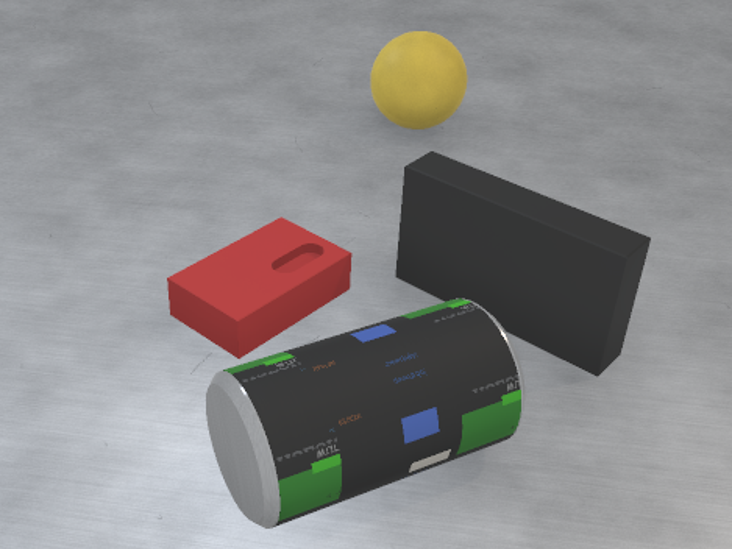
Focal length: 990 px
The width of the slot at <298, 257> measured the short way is 0.6 in.
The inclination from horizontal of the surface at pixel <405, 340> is 3°.
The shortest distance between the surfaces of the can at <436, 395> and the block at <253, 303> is 2.3 in.
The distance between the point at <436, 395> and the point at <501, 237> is 5.0 in.
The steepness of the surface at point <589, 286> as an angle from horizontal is 90°.
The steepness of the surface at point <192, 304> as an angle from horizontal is 89°.
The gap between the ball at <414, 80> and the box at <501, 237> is 5.6 in.
